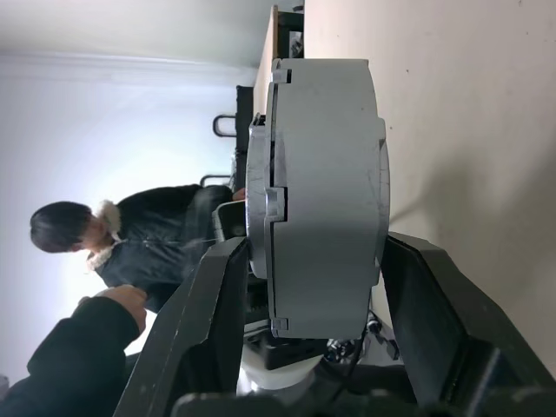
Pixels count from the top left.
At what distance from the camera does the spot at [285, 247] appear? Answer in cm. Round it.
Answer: 9 cm
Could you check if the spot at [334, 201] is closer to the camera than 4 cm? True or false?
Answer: false
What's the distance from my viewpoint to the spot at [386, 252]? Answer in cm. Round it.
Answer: 9 cm
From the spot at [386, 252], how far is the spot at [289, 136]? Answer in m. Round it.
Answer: 0.04 m
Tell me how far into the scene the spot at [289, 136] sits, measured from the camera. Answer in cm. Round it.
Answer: 9 cm
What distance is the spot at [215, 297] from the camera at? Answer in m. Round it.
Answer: 0.07 m
